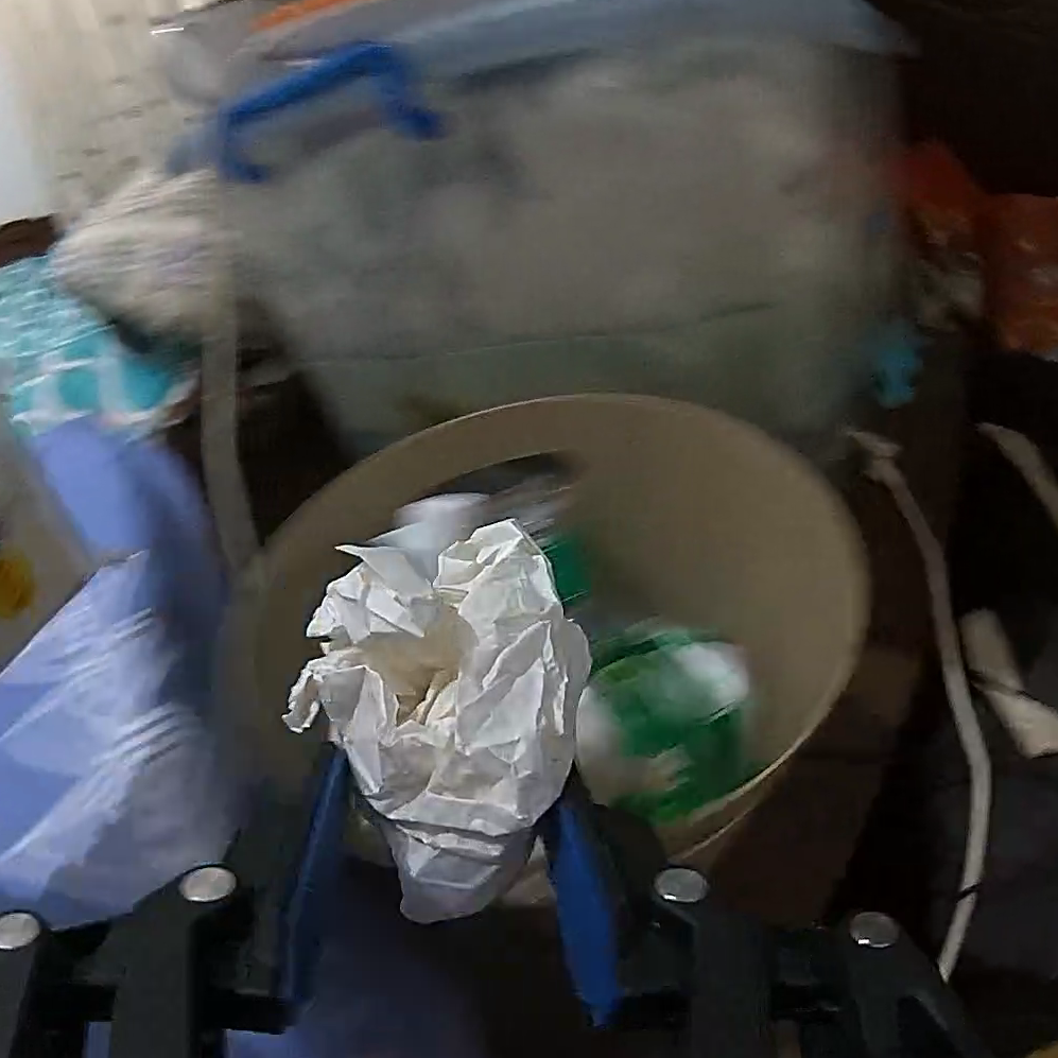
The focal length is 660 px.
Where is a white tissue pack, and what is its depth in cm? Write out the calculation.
Location: (447, 680)
Endpoints: (351, 765), (576, 625)
Size in the image = √((576 - 351)² + (765 - 625)²) = 265 px
Physical size ≈ 4.6 cm
Distance from the camera = focal length × physical size / size in the image = 660 × 4.6 / 265 = 11.5 cm
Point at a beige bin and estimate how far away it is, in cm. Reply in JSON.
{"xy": [706, 518], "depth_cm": 24.6}
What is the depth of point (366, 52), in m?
0.194
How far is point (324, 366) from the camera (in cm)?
45.2
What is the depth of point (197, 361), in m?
0.621
